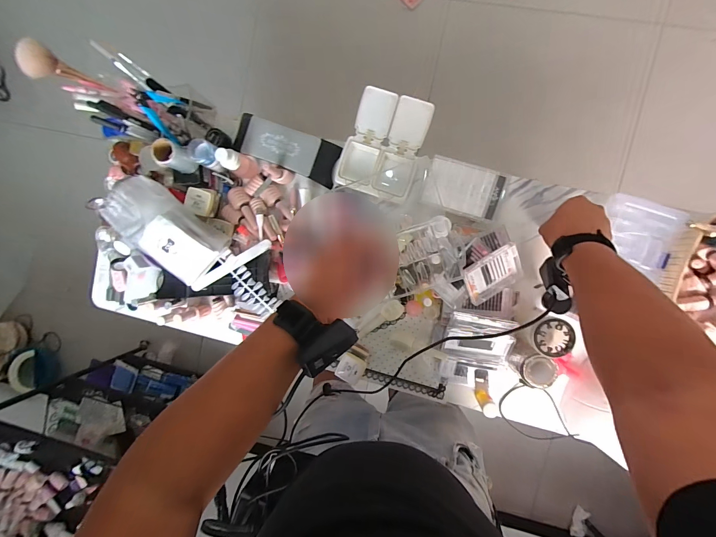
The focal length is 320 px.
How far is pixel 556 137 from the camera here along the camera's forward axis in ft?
4.16

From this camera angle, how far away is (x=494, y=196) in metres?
0.55

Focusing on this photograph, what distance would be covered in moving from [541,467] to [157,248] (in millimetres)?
1594

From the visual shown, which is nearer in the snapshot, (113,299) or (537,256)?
(537,256)

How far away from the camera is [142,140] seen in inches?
23.80

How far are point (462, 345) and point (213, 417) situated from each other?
429mm

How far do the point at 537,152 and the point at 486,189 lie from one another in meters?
0.93

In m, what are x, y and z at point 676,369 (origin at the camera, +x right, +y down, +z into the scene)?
(0.282, 0.089, 0.285)

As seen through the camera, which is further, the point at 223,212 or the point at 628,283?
the point at 223,212

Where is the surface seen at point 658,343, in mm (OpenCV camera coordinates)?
(292, 73, 314)

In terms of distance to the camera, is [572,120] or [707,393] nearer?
[707,393]

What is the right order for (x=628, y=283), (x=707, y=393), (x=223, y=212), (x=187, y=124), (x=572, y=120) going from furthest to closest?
1. (x=572, y=120)
2. (x=223, y=212)
3. (x=187, y=124)
4. (x=628, y=283)
5. (x=707, y=393)

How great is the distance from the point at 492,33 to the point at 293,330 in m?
1.42

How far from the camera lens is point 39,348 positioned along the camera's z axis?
137.8 cm

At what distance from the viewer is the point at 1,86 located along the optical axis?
1496 mm

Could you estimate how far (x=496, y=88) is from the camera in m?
1.28

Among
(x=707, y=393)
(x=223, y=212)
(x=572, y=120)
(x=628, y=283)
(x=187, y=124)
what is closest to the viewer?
(x=707, y=393)

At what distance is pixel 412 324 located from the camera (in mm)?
628

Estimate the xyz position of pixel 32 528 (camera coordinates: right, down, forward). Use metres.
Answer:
(-0.815, 0.651, 0.804)

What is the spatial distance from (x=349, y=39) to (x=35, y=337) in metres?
1.80

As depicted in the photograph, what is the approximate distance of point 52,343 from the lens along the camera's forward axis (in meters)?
1.37

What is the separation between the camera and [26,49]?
0.47 m

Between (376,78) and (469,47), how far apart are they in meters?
0.37
